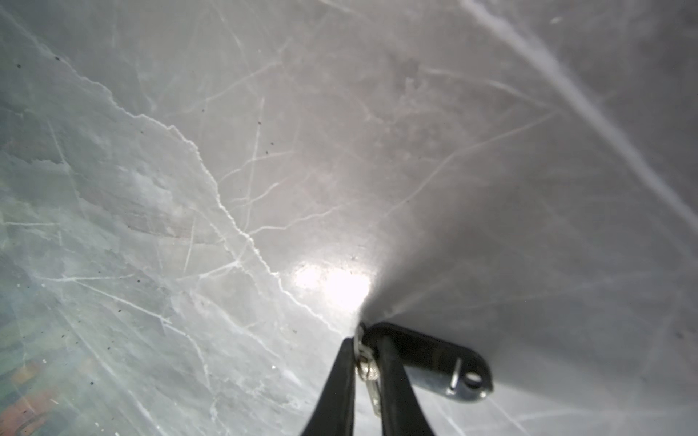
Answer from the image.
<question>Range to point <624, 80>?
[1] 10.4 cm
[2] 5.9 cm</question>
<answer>2</answer>
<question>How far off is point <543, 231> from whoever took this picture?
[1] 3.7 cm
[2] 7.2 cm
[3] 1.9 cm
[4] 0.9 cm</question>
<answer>2</answer>
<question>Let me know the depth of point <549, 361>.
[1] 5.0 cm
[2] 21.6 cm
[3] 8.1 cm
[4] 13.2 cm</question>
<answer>3</answer>
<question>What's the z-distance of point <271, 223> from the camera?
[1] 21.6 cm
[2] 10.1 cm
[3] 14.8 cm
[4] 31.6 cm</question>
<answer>2</answer>
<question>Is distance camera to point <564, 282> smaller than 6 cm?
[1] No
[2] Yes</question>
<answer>1</answer>
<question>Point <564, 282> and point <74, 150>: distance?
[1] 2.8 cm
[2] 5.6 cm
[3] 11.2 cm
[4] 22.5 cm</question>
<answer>4</answer>
